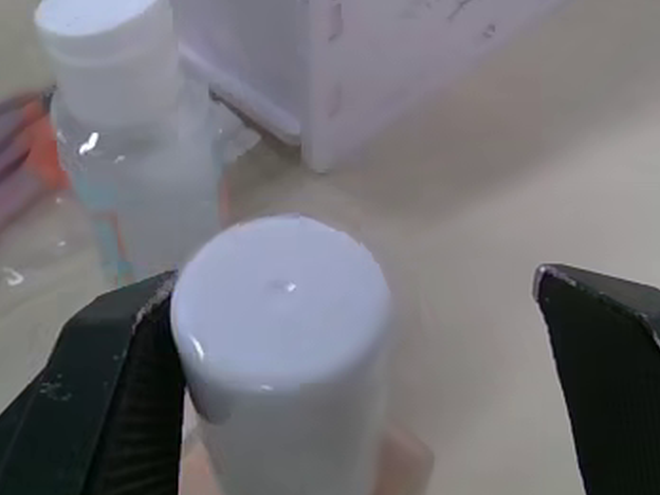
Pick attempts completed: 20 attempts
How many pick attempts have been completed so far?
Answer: 20 attempts
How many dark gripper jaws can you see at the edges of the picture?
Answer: There are two dark gripper jaws.
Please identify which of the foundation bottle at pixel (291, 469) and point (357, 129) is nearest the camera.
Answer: foundation bottle at pixel (291, 469)
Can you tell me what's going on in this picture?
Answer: A dark two-jawed gripper is reaching around a white-capped container on a pale surface, with a clear bottle and a whitish plastic bin behind it.
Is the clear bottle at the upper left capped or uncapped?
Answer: It is capped.
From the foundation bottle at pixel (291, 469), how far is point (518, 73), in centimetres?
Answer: 20.6
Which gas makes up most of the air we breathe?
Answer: Nitrogen
